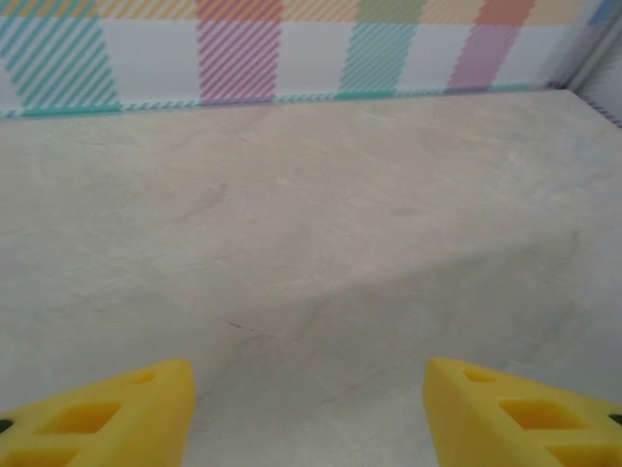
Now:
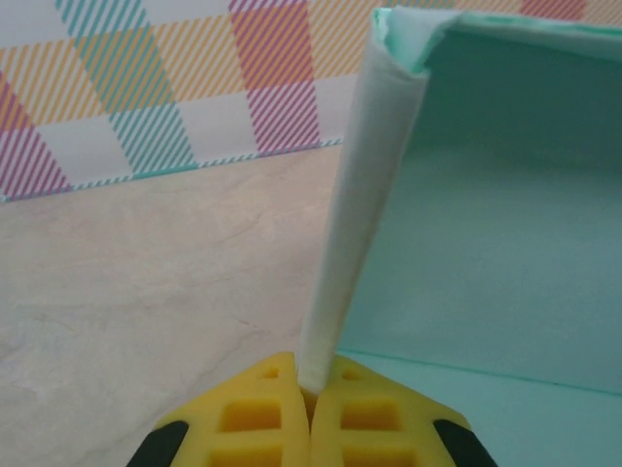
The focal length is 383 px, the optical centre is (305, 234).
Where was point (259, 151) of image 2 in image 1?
[202, 98]
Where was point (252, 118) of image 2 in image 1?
[200, 55]
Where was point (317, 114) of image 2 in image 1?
[277, 62]
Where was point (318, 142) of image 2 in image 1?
[272, 96]
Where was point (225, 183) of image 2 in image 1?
[171, 138]
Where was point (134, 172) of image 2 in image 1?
[26, 106]
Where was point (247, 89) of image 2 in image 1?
[199, 18]
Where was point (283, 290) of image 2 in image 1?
[275, 283]
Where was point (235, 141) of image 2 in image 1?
[175, 82]
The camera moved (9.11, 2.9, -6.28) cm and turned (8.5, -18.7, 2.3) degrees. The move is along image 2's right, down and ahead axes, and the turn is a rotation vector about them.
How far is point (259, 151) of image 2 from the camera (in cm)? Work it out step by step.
Match in image 1: (202, 98)
Lens distortion: small
Corrected for the turn = (202, 98) rotated by (-8.5, 18.7, -2.3) degrees = (327, 164)
Parallax in x = 327 - 259 = 68 px
Pixels from centre = 327 - 305 = 22 px
Depth = (focal length * move right - pixels from centre * move ahead) / parallax = (383 * 9.11 - 22 * (-6.28)) / 68 = (3489.13 - (-138.16)) / 68 = 3627.29 / 68 = 53.3 cm
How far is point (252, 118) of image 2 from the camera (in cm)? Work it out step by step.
Match in image 1: (200, 55)
Lens distortion: small
Corrected for the turn = (200, 55) rotated by (-8.5, 18.7, -2.3) degrees = (324, 127)
Parallax in x = 324 - 252 = 72 px
Pixels from centre = 324 - 305 = 19 px
Depth = (focal length * move right - pixels from centre * move ahead) / parallax = (383 * 9.11 - 19 * (-6.28)) / 72 = (3489.13 - (-119.32)) / 72 = 3608.45 / 72 = 50.1 cm
